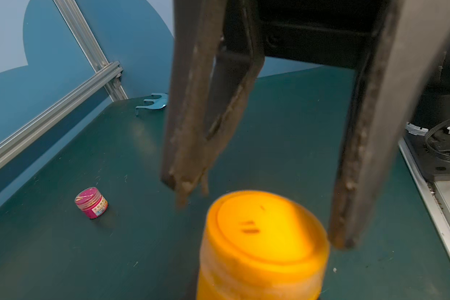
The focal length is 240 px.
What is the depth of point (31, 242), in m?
0.363
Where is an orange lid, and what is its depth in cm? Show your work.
Location: (262, 231)
Edge pixels: (205, 234), (326, 239)
Apparent size = √((326 − 205)² + (239 − 234)²) = 121 px
Actual size ≈ 3.2 cm
Distance from the camera = focal length × actual size ÷ apparent size = 240 × 3.2 ÷ 121 = 6.3 cm
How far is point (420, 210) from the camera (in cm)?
27.0
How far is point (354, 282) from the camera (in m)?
0.229
